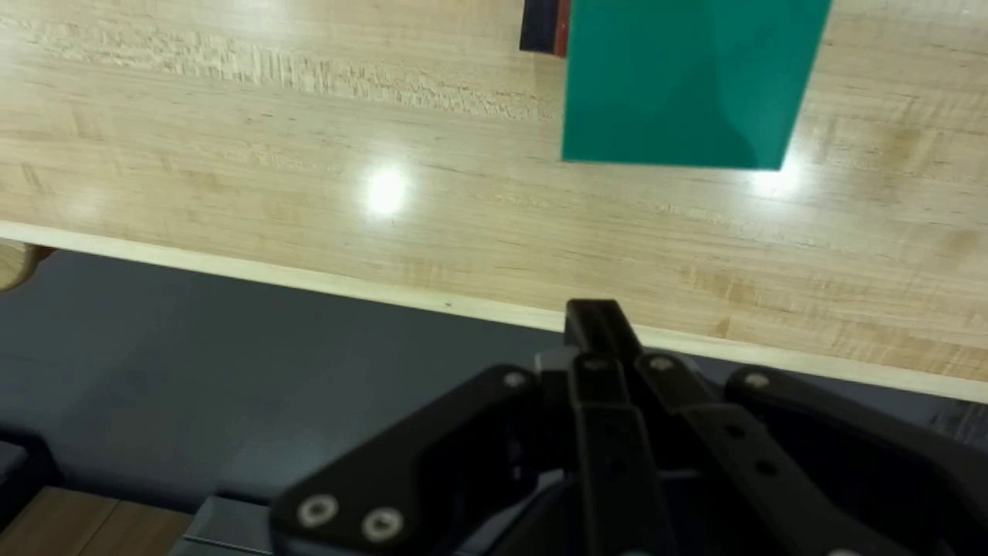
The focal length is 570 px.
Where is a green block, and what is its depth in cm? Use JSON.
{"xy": [687, 86], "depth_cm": 10.7}
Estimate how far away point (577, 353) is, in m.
0.14
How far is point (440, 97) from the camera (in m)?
0.33
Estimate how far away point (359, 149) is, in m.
0.36
